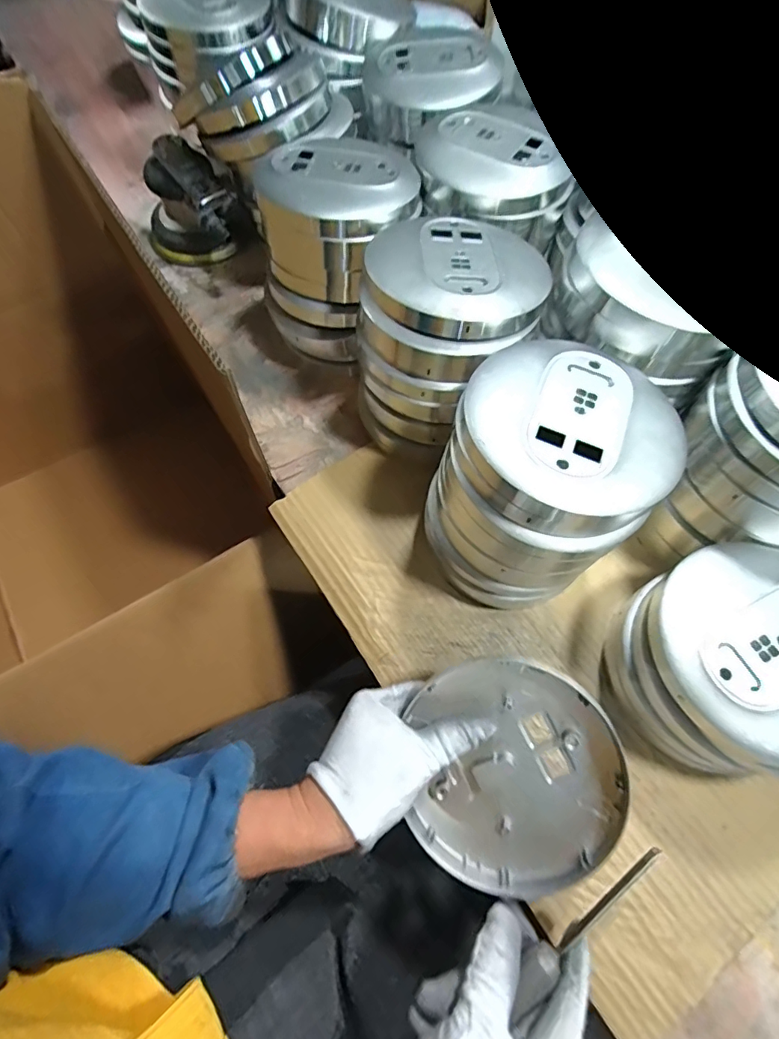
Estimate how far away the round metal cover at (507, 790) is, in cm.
30.4
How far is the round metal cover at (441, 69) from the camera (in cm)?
48.5
